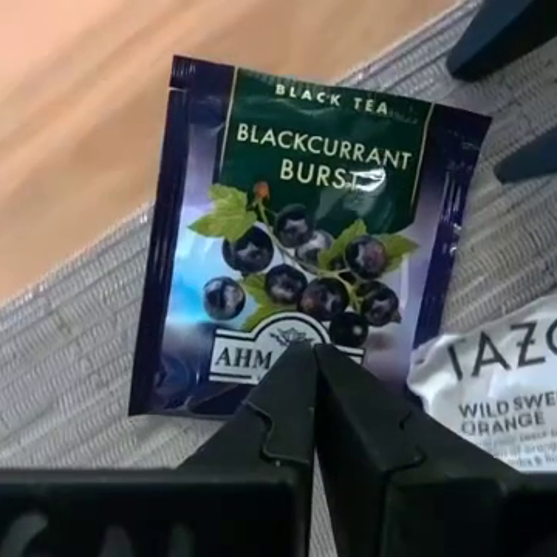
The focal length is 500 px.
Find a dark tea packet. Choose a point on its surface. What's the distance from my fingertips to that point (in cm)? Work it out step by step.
Where the fingertips would meet: at (320, 370), depth ~ 11.0 cm
Dark tea packet: at (313, 183), depth ~ 10.4 cm
Forward = object depth - fingertip depth = 10.4 - 11.0 = -0.6 cm
Right of the fingertips ~ -0.2 cm
Down from the fingertips ~ -4.0 cm
Total distance = sqrt(forward**2 + right**2 + down**2) = sqrt((-0.6)**2 + (-0.2)**2 + (-4.0)**2) = 4.0 cm
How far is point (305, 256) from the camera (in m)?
0.11
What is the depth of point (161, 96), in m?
0.10
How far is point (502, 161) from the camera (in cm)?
10.7
